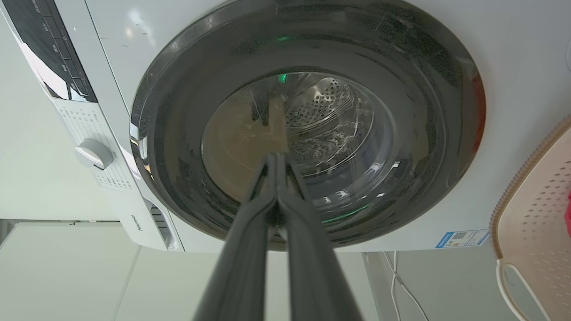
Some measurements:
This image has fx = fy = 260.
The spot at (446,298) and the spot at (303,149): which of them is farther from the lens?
spot at (446,298)
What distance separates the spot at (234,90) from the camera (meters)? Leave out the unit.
0.326
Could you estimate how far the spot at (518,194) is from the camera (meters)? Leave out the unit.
0.445
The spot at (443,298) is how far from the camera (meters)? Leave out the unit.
0.899
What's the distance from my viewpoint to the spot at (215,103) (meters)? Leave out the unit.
0.337
